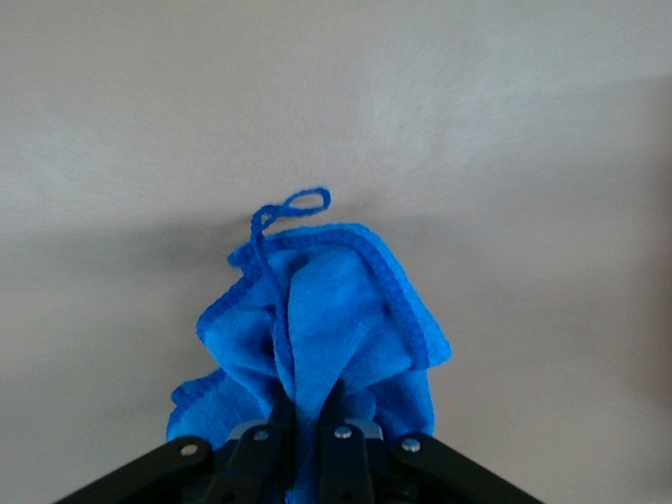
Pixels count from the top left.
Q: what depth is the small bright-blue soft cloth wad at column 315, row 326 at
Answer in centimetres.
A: around 14.9cm
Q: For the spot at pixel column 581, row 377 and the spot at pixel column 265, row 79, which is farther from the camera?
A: the spot at pixel column 581, row 377
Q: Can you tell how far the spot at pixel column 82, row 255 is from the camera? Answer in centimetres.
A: around 21.0cm
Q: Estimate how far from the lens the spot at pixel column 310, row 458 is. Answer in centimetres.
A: around 12.4cm
